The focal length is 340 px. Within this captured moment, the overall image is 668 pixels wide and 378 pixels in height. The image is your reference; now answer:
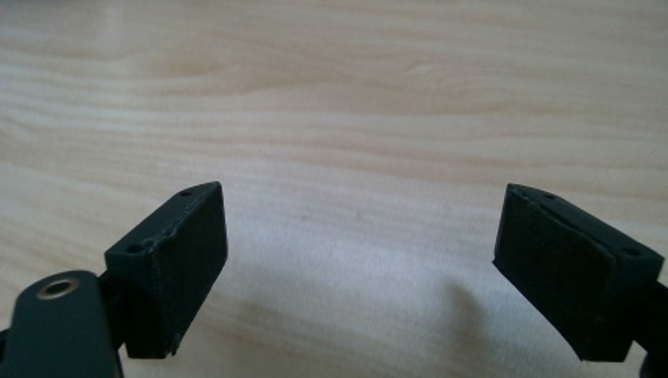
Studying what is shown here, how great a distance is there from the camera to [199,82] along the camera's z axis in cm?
17.1

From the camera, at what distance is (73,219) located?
12.8 cm

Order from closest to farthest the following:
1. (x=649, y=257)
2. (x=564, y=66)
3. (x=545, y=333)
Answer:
1. (x=649, y=257)
2. (x=545, y=333)
3. (x=564, y=66)

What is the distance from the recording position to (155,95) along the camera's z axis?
16.6cm

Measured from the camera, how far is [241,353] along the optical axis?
3.98 inches

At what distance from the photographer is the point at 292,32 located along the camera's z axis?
196 mm

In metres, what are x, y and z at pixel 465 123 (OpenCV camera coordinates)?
(0.059, -0.029, 0.153)

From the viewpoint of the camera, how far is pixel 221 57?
0.183m

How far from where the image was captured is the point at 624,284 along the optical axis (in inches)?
2.43

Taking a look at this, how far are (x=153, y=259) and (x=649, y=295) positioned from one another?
0.091 m

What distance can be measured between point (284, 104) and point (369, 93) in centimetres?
4.1

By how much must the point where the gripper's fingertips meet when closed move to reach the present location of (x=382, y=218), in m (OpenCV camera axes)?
(0.009, 0.004, 0.014)

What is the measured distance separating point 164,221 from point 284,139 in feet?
0.270

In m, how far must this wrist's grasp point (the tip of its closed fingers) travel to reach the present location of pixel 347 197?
0.020

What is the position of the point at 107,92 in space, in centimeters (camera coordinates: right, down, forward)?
(-11.1, -4.8, 16.8)

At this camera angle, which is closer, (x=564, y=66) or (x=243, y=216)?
(x=243, y=216)

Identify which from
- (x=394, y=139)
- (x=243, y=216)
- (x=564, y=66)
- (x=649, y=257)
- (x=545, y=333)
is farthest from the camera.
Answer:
(x=564, y=66)

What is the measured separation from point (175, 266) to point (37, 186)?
4.31 inches

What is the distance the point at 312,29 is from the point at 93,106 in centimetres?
12.1

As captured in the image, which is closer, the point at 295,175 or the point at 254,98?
the point at 295,175

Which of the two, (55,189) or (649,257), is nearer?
(649,257)

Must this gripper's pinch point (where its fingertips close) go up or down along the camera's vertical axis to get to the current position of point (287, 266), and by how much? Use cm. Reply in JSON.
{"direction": "down", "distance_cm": 2.0}

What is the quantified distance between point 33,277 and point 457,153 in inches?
6.38

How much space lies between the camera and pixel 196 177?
0.138 meters

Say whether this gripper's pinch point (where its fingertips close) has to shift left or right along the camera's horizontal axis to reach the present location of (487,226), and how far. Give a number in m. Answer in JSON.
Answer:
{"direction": "right", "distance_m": 0.047}

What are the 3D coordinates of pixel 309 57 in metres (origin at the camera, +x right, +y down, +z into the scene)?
(-0.012, -0.070, 0.182)

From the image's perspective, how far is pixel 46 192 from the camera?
0.134 metres
